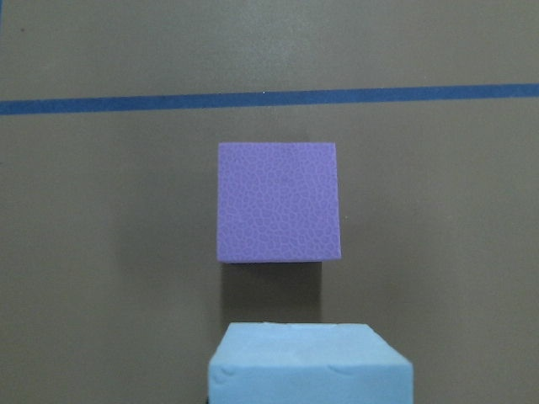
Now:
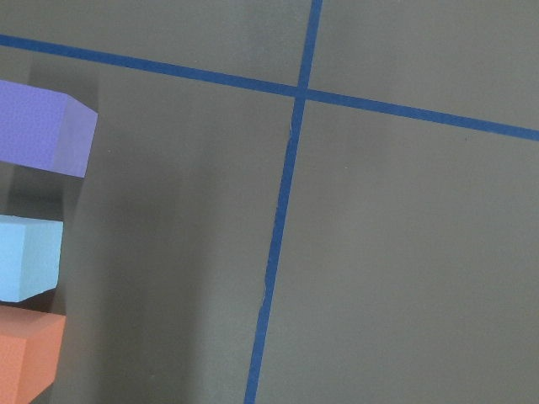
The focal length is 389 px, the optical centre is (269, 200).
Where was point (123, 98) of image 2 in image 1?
[344, 143]
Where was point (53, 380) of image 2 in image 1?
out of view
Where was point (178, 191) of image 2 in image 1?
[451, 252]
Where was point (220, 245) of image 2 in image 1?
[528, 315]
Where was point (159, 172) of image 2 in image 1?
[418, 232]
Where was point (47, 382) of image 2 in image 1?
out of view
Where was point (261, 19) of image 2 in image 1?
[487, 10]
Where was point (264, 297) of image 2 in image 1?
out of view
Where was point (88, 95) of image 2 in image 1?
hidden
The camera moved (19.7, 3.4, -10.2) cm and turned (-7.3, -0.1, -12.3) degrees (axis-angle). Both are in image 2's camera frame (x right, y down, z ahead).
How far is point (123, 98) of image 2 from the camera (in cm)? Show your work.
Match in image 1: (344, 143)
Lens distortion: small
Corrected for the turn = (344, 143) rotated by (7.3, 0.1, 12.3) degrees = (363, 110)
Shift in x = 363 − 123 = 240 px
Pixels from centre = 363 − 269 = 94 px
Depth = (focal length × move right − pixels from centre × move ahead) ÷ shift = (389 × 19.7 − 94 × (-10.2)) ÷ 240 = (7663.3 − (-958.8)) ÷ 240 = 8622.1 ÷ 240 = 35.9 cm
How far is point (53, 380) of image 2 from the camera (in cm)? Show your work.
Match in image 1: out of view, so can't triangulate
Depth ≈ 35.0 cm
